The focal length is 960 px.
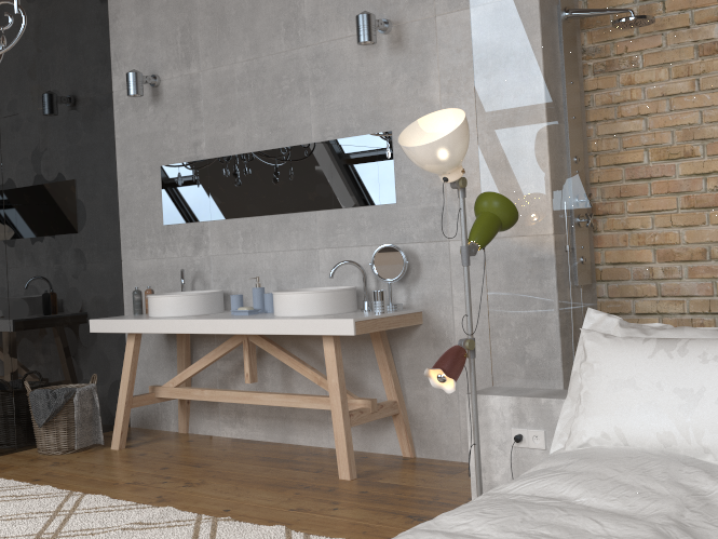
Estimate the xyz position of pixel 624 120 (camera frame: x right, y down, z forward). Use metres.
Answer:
(0.98, -0.55, 3.52)

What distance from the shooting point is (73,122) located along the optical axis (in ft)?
20.1

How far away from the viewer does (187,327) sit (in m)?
5.17

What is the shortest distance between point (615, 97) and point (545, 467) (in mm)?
1431

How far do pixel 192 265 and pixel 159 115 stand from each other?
100cm

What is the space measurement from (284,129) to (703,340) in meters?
3.09

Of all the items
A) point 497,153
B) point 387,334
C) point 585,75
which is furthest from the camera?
point 387,334

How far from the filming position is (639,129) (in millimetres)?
3484

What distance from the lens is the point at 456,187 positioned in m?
3.52

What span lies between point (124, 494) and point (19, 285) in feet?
6.00

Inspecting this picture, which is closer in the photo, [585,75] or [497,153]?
[585,75]

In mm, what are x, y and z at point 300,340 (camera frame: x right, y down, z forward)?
(-329, 401, 5432)

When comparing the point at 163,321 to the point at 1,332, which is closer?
the point at 163,321

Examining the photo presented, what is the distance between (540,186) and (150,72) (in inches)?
129

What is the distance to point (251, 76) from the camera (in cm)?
557

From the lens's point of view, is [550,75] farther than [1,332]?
No

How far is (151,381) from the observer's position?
20.5 ft

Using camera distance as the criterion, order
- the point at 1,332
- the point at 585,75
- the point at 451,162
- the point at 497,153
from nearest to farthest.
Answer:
the point at 451,162 → the point at 585,75 → the point at 497,153 → the point at 1,332

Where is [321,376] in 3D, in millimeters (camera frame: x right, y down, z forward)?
(-195, 552, 4993)

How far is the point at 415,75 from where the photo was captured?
4.85m

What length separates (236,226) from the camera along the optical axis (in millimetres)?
5706

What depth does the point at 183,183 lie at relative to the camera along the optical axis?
5.97 metres

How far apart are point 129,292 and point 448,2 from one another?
2.96 m
